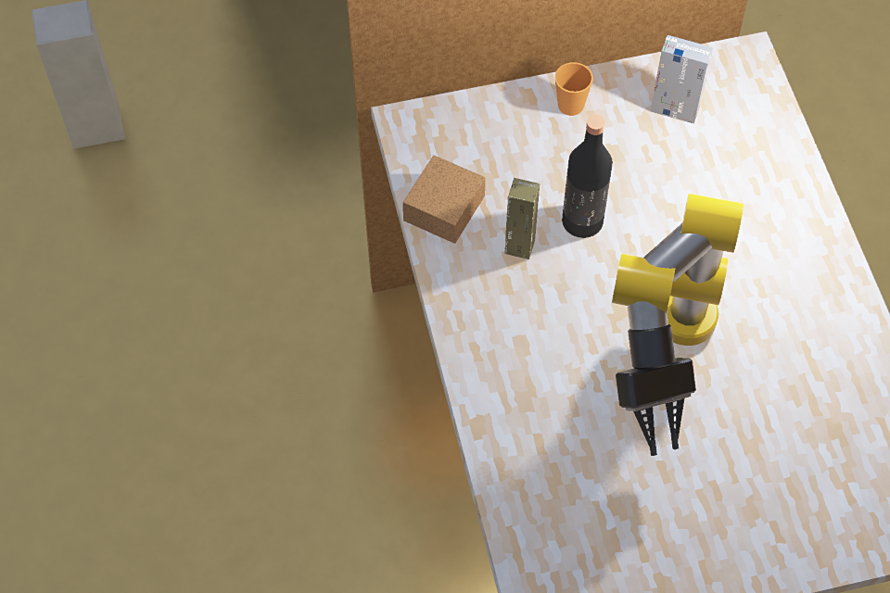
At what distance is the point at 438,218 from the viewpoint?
2798mm

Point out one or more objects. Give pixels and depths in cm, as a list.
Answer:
- cup (572,87): 299.1 cm
- bottle (588,182): 269.7 cm

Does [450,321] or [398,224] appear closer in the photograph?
[450,321]

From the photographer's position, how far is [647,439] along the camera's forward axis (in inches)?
99.03

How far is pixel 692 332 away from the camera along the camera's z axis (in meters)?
2.711

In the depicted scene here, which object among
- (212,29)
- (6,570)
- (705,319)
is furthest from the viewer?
(212,29)

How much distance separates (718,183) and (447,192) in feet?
1.664

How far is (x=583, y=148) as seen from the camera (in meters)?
2.662

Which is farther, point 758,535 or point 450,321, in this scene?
point 450,321

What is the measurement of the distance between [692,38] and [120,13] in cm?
174.4

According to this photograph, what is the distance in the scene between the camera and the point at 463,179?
2839 mm

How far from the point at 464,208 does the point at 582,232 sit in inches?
8.62

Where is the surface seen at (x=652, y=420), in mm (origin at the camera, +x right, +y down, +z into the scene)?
(331, 198, 2513)

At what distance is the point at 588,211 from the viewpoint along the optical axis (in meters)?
2.774

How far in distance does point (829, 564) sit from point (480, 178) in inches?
35.59

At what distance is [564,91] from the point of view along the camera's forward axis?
2.913m

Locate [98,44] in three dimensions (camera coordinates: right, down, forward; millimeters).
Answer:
(-839, -610, 3816)

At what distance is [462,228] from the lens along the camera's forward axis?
2842 mm
